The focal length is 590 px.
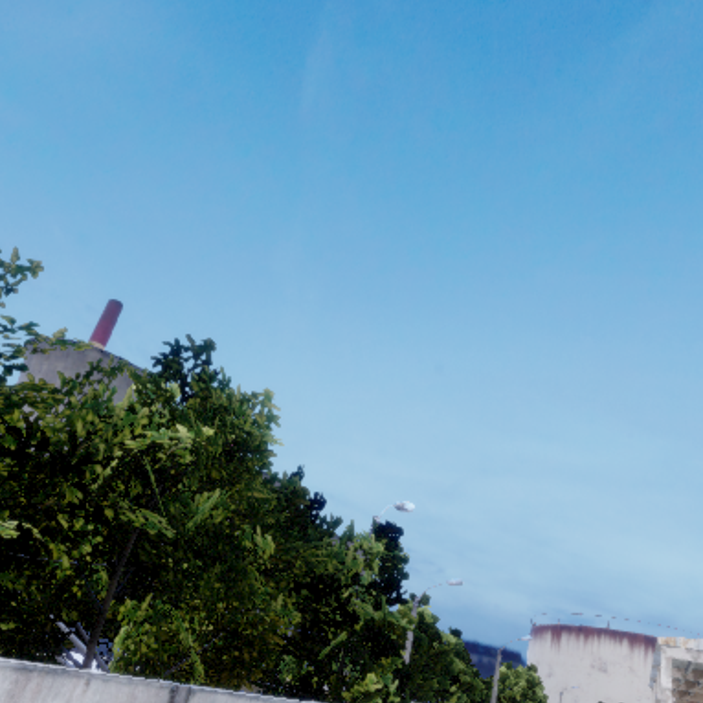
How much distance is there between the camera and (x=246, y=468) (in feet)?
26.8

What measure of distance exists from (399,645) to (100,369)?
29.9ft

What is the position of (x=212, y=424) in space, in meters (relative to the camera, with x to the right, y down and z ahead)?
(-1.81, 1.04, 7.74)

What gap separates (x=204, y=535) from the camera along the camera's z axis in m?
7.55

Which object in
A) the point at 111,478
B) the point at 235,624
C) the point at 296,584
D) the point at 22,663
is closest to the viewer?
the point at 22,663

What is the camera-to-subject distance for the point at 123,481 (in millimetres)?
7462

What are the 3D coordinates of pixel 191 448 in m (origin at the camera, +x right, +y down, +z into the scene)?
(-1.99, 1.30, 7.42)

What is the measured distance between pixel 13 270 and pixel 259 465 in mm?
3695

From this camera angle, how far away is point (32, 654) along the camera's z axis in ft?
21.2

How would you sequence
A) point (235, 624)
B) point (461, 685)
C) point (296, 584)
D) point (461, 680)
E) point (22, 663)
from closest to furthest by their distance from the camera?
point (22, 663) → point (235, 624) → point (296, 584) → point (461, 680) → point (461, 685)

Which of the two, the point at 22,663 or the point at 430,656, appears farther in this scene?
the point at 430,656

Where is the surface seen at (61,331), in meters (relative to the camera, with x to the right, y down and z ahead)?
(-2.16, -0.09, 4.62)

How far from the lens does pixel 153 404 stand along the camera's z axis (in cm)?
830

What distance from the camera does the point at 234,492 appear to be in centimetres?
1289

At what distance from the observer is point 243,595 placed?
7529 millimetres

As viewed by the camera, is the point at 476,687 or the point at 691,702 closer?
the point at 691,702

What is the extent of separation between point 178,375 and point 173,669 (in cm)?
427

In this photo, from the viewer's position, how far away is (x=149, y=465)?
23.4 feet

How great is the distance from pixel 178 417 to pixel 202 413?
610 mm

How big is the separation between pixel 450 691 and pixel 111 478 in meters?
50.8

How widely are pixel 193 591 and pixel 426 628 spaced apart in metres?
35.8

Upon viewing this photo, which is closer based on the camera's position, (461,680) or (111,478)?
(111,478)

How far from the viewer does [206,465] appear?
7923 mm
